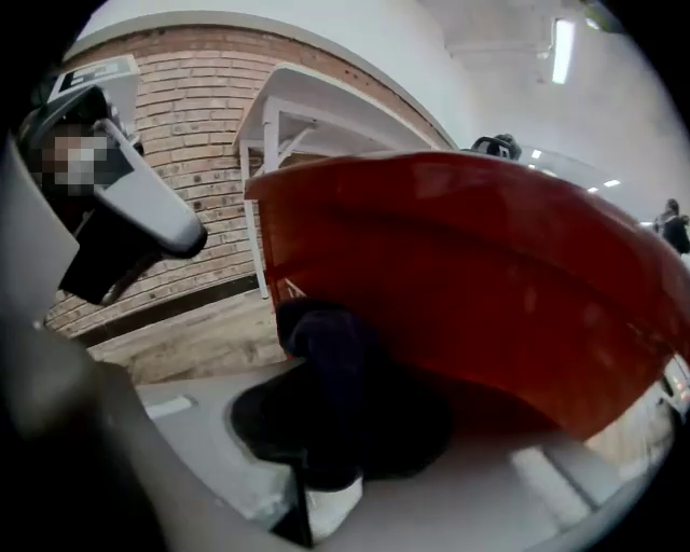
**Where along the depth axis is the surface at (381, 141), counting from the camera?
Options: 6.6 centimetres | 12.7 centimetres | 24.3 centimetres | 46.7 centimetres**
46.7 centimetres

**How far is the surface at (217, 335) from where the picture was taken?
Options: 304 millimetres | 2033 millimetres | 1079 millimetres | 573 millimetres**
573 millimetres

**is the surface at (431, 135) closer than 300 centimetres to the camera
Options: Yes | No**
Yes

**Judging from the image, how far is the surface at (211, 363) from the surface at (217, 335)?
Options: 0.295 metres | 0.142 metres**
0.142 metres

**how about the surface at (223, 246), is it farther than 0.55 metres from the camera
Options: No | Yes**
Yes

